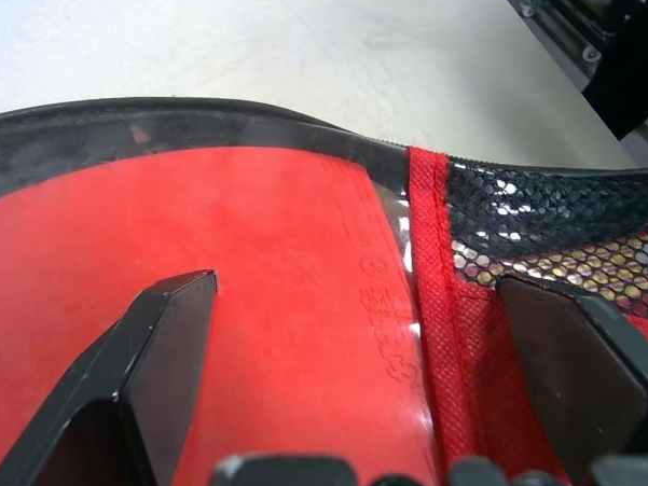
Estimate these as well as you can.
Q1. how far the point at (372, 278) from the point at (1, 132)
Use inches.
A1. About 4.4 inches.

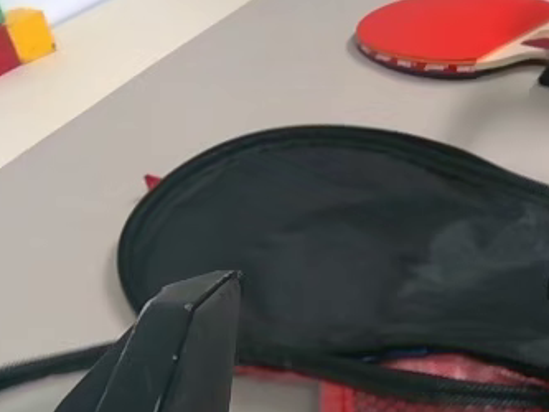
Q2. how far the point at (548, 23) from the point at (469, 196)
Use inches.
A2. About 10.8 inches.

